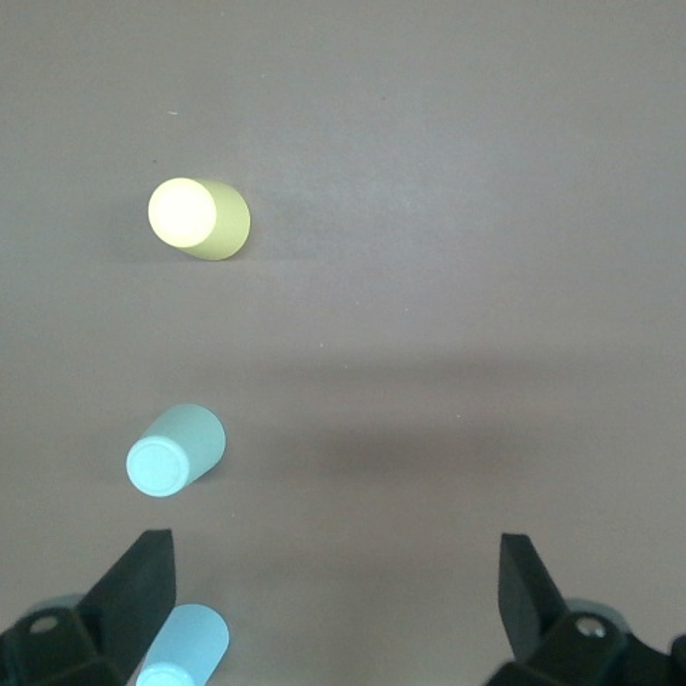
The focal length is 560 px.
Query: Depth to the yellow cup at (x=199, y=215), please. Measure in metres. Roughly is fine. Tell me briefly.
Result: Around 0.45 meters.
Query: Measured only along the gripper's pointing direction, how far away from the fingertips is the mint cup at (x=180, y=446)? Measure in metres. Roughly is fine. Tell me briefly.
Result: The mint cup at (x=180, y=446): 0.32 meters.
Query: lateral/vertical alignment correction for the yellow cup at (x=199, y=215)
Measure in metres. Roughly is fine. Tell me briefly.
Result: Go 0.13 meters left and 0.13 meters up.
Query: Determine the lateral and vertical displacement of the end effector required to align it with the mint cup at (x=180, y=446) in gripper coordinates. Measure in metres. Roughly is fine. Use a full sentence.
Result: It's 0.16 meters left and 0.07 meters down in the gripper's frame.
